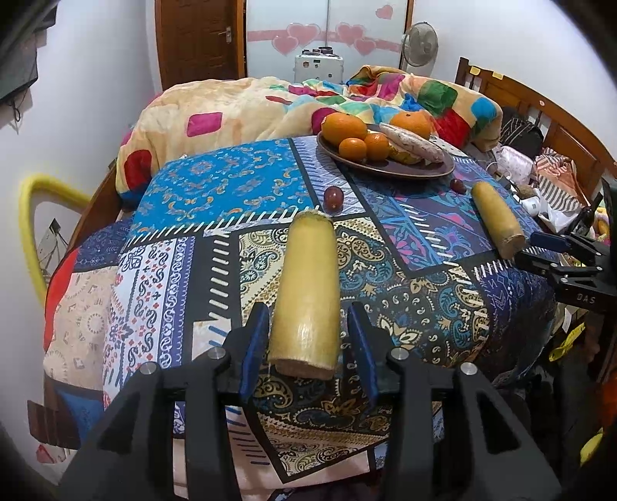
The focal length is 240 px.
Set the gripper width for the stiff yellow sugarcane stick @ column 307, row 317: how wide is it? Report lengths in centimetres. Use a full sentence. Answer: The estimated width of the stiff yellow sugarcane stick @ column 307, row 317 is 3 cm.
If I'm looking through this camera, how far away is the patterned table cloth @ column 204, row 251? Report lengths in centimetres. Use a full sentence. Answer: Seen from the camera, the patterned table cloth @ column 204, row 251 lies at a depth of 18 cm.
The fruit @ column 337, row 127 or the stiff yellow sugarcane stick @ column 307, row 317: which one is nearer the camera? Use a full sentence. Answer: In this photo, of the fruit @ column 337, row 127 and the stiff yellow sugarcane stick @ column 307, row 317, the one closer to the camera is the stiff yellow sugarcane stick.
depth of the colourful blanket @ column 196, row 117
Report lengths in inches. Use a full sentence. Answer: The colourful blanket @ column 196, row 117 is at a depth of 19 in.
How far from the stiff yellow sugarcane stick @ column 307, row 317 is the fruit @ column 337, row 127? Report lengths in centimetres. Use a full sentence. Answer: The Euclidean distance from the fruit @ column 337, row 127 to the stiff yellow sugarcane stick @ column 307, row 317 measures 25 cm.
